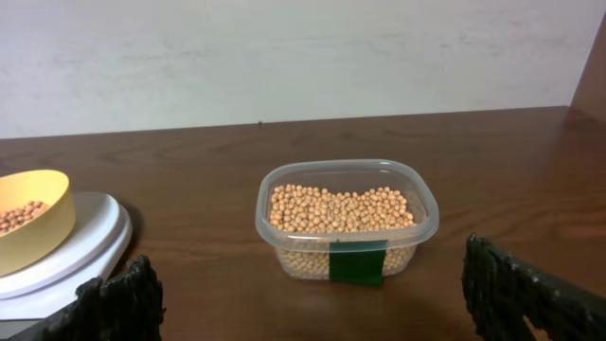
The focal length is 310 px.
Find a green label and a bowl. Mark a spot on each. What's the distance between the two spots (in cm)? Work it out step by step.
Green label: pixel (356, 266), depth ~ 26.5 cm
Bowl: pixel (28, 242), depth ~ 25.9 cm
Difference across the image ~ 28.0 cm
Depth difference = 26.5 - 25.9 = 0.6 cm
Total distance = sqrt(difference across the image**2 + depth difference**2) = sqrt(28.0**2 + 0.6**2) = 28.0 cm
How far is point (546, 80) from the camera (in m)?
0.587
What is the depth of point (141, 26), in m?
0.519
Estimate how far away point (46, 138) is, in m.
0.606
